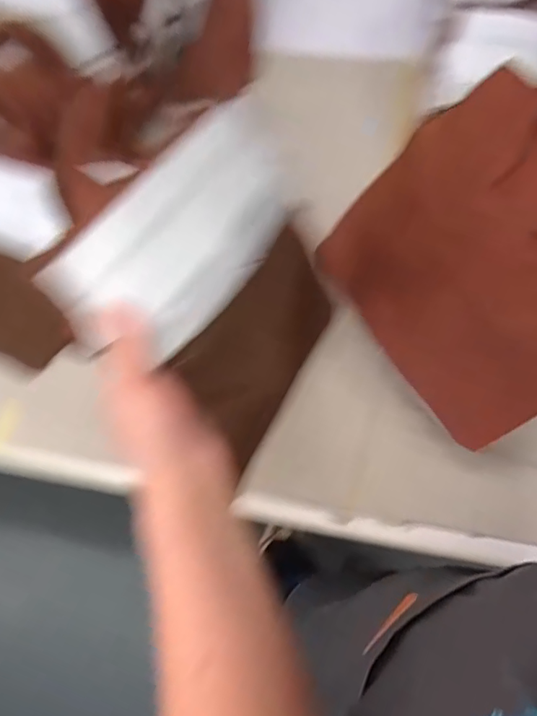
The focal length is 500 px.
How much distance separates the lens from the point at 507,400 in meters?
0.424

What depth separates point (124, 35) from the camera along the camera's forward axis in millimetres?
568

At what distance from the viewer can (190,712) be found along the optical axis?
24.3 centimetres

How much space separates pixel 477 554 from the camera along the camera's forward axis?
495 mm

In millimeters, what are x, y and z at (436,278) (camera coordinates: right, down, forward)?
(140, -63, 439)

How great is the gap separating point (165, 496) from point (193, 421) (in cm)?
4.9

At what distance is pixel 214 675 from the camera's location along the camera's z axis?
0.247 meters

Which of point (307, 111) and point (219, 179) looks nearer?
point (219, 179)

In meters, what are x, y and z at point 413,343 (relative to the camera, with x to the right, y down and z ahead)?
(0.128, -0.009, 0.459)

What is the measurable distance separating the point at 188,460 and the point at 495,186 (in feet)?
1.039

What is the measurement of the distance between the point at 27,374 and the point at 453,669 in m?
0.478

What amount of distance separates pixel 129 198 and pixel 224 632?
26.0cm

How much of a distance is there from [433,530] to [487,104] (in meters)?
0.377

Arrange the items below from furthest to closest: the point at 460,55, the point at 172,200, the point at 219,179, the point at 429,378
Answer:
the point at 460,55, the point at 429,378, the point at 219,179, the point at 172,200

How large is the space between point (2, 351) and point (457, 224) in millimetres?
473

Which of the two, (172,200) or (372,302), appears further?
(372,302)

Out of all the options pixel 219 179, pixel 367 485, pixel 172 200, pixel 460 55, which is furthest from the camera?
pixel 460 55

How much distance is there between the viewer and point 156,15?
59.4cm

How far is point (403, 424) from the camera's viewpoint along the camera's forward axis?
0.524 meters

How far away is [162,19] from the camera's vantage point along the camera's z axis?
0.599m

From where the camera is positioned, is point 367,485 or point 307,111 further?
point 307,111

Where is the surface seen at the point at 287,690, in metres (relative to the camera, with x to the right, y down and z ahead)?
(0.010, 0.177, 0.249)

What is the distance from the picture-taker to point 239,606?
0.875 ft
